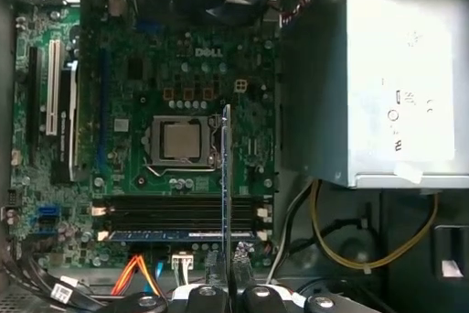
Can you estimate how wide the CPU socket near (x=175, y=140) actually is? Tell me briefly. Side to side, the width of the CPU socket near (x=175, y=140) is about 0.061m.
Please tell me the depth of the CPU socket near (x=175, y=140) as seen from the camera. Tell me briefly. The range from the camera to the CPU socket near (x=175, y=140) is 0.334m.
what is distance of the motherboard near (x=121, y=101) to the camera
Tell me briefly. In camera coordinates, the motherboard near (x=121, y=101) has a depth of 0.339m.
